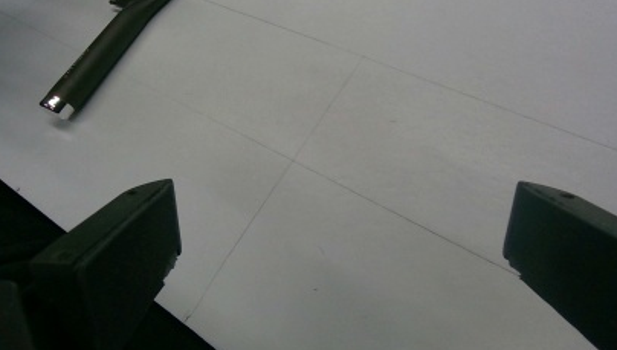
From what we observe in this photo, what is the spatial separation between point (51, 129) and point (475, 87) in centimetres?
29.9

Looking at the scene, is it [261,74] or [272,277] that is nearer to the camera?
[272,277]

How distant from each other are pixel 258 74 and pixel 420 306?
0.182 metres

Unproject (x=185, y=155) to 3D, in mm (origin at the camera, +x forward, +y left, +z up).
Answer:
(219, 81, 13)

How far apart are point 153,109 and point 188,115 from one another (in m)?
0.029

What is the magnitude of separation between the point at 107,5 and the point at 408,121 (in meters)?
0.281

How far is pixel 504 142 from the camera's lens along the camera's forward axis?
19.6 centimetres

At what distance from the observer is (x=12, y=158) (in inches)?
9.26

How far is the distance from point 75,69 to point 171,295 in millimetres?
179

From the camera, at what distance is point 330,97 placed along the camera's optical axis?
0.732 feet

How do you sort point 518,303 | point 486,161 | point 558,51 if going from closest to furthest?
point 518,303
point 486,161
point 558,51

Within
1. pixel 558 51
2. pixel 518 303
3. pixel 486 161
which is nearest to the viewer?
pixel 518 303

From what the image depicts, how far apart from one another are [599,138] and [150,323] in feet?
0.900

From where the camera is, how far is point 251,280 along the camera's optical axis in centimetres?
18.1

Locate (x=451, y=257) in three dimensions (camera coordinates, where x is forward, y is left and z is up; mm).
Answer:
(173, -75, -43)

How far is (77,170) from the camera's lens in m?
0.225

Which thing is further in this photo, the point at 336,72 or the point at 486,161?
the point at 336,72

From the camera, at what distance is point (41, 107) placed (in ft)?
0.825

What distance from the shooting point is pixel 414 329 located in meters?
0.162

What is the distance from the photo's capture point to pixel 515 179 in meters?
0.187

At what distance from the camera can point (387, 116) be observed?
0.212 meters

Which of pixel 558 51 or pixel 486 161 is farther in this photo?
pixel 558 51

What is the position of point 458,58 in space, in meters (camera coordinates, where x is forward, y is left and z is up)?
(0.224, -0.102, 0.079)
